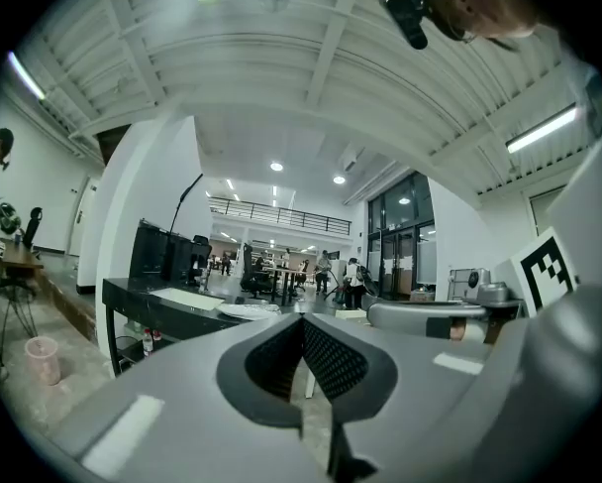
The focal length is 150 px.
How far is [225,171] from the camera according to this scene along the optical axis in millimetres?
7069

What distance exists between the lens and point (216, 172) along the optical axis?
7.160 metres

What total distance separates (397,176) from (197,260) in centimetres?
648.4

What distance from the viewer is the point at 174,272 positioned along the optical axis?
74.89 inches

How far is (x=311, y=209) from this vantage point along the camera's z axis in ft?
24.815

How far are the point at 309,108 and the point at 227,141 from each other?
232.43 inches

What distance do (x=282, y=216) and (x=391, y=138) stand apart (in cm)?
624.6

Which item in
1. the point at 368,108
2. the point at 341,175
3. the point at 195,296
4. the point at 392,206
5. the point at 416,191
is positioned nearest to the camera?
the point at 195,296

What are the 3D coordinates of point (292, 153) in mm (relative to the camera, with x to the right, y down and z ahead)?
(-351, -3745, 5783)

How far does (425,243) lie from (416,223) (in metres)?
0.689

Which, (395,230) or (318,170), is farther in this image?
(318,170)

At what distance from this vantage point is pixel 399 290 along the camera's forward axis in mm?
4411

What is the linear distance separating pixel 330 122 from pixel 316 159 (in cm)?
518.9

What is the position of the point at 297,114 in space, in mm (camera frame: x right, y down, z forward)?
(-33, -1312, 1267)

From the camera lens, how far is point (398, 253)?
474.1 centimetres

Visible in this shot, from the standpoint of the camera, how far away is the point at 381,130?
4.592ft

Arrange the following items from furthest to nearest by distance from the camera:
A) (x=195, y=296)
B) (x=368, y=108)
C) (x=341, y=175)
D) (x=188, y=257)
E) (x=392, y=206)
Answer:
(x=341, y=175) → (x=392, y=206) → (x=188, y=257) → (x=368, y=108) → (x=195, y=296)

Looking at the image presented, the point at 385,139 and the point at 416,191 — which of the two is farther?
the point at 416,191

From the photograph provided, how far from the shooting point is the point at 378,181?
551.3 cm

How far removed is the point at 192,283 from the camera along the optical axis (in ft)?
8.745

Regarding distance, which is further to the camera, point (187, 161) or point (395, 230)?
point (395, 230)

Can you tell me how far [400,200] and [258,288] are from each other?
5.652 metres

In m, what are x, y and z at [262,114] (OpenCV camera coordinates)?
(-0.407, -1.366, 1.291)
